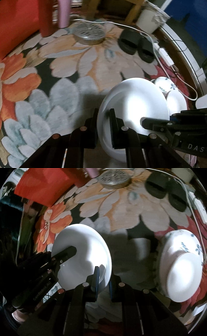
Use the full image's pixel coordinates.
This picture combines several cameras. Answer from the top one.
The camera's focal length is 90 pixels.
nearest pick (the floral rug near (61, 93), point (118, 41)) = the floral rug near (61, 93)
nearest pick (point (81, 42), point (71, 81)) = point (71, 81)
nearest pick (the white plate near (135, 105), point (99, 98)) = the white plate near (135, 105)
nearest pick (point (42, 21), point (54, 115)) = point (54, 115)
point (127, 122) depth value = 13.4 cm
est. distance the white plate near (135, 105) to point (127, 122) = 3.1 cm
